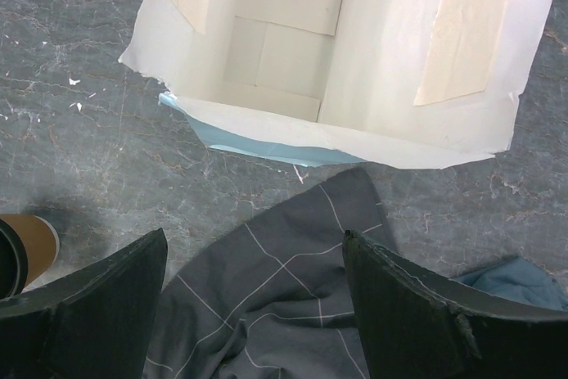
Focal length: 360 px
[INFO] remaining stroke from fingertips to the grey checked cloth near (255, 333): 28 mm
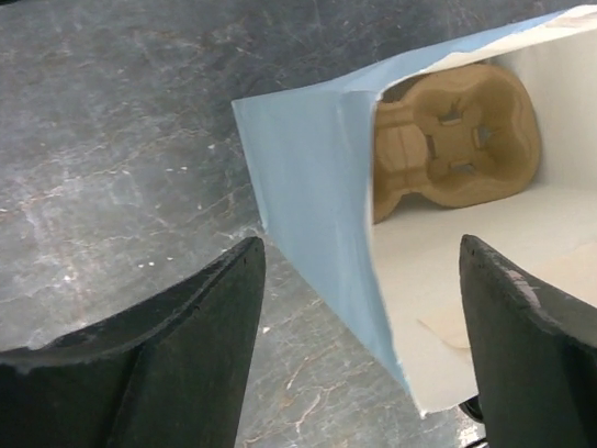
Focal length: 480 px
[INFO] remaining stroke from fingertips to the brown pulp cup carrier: 213 mm
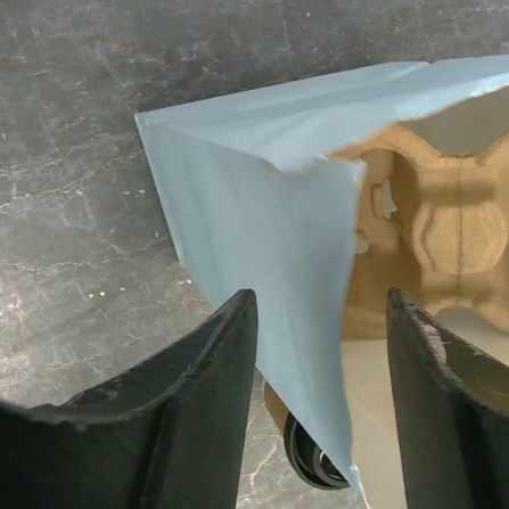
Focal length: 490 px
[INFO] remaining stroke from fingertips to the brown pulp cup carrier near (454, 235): 47 mm
